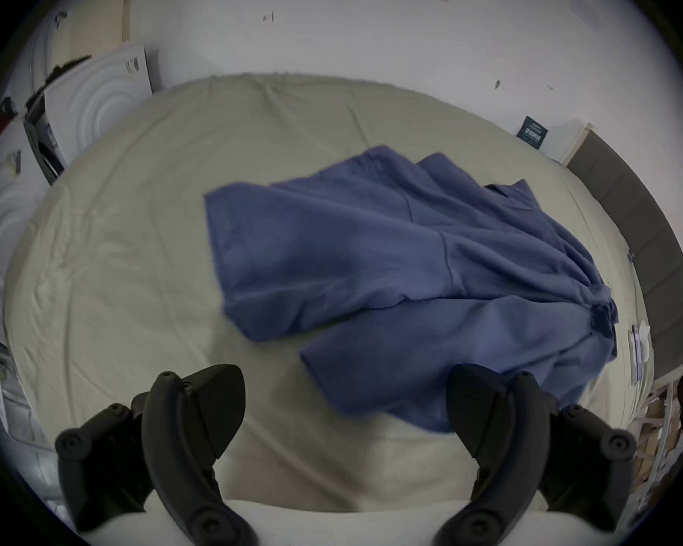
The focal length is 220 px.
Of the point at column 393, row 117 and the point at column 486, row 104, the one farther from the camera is the point at column 486, row 104.
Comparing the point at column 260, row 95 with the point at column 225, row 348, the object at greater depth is the point at column 260, row 95.
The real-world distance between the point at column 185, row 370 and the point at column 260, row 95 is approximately 36.4 cm.
